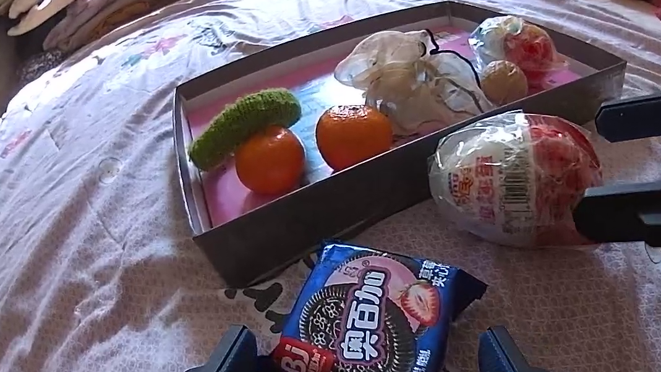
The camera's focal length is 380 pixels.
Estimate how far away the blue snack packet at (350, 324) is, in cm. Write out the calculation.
True size ≈ 5.1 cm
Opposite edges: (294, 304), (444, 358)
Size in pixels = sqrt((444 - 294)^2 + (358 - 304)^2) = 159 px
Distance from the camera = focal length * true size / size in pixels = 380 * 5.1 / 159 = 12.2 cm
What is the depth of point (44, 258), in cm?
19.0
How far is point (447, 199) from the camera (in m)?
0.15
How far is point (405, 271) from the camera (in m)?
0.13
